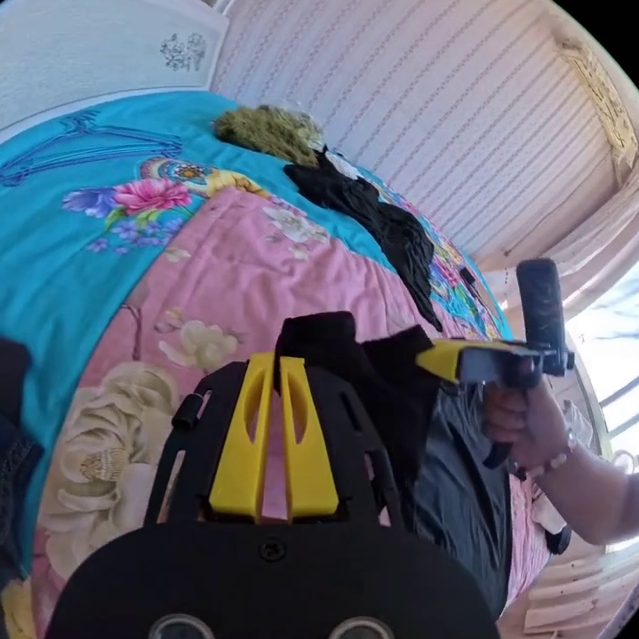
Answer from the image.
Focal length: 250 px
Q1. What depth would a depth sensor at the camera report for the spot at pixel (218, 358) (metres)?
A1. 0.260

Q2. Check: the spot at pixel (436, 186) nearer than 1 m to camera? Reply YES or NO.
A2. NO

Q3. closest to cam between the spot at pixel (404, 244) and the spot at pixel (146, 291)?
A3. spot at pixel (146, 291)

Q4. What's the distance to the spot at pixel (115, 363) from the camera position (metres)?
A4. 0.190

